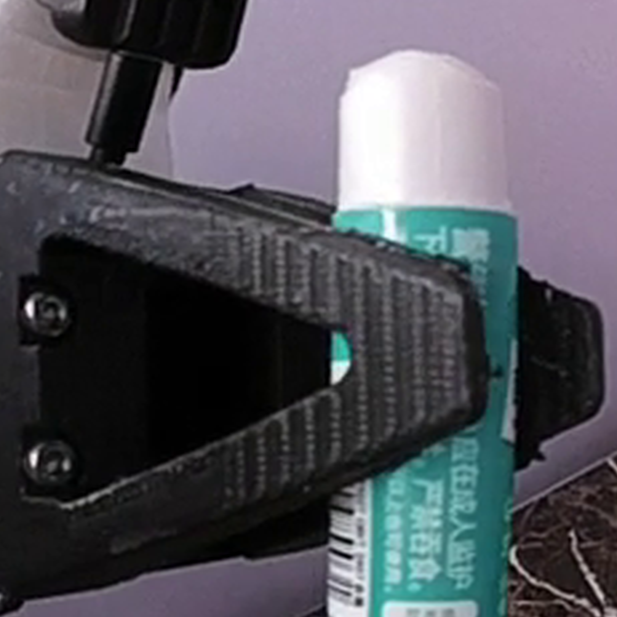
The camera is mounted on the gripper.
1. If this photo were rotated 90 degrees clockwise, would the small white cap near (418, 113) end up nearer the bottom or top?
Bottom.
2. Scanning this image right to left, as in Arabic, would you reach the small white cap near (418, 113) after or before the centre?
Before.
